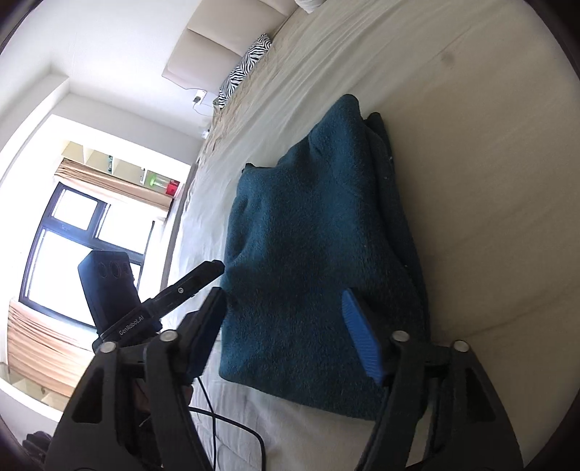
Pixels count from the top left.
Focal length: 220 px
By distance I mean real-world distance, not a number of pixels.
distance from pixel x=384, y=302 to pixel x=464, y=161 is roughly 13 cm
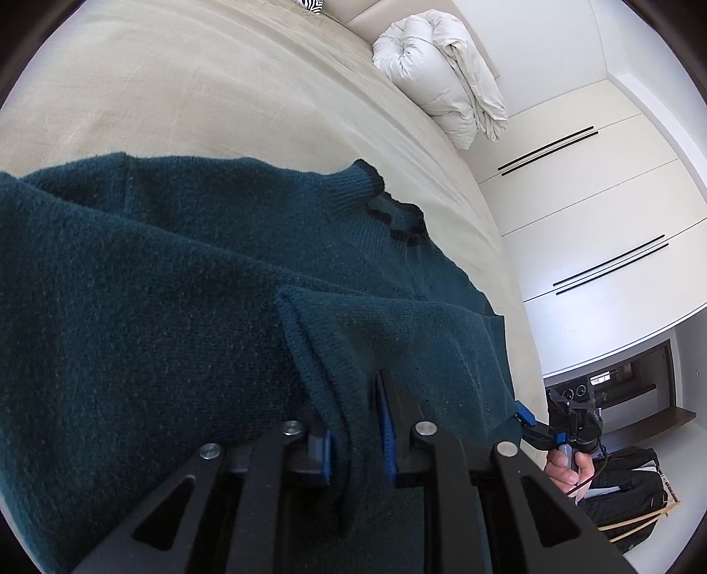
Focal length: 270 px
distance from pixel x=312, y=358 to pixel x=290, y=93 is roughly 24 cm
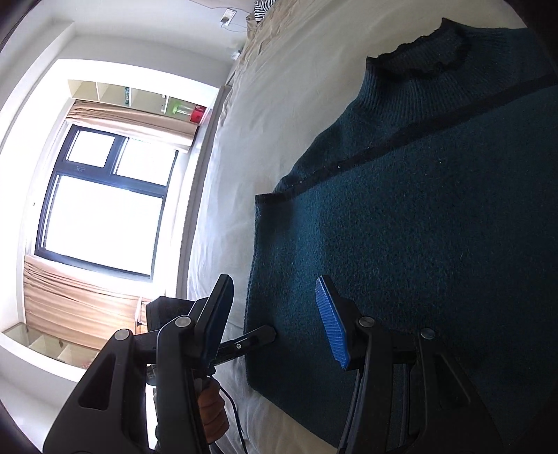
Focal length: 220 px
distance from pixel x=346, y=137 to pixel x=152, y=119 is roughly 265 cm
